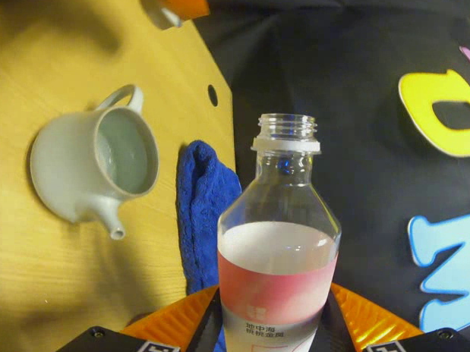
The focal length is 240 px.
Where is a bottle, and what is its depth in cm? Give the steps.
Location: (278, 224)
Edge pixels: (217, 247), (338, 247)
Size in the image = 338 - 217 = 121 px
True size: about 4.9 cm
Depth = focal length * true size / size in the image = 240 * 4.9 / 121 = 9.7 cm
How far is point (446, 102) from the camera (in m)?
0.507
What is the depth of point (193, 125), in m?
0.399
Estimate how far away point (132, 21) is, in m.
0.251
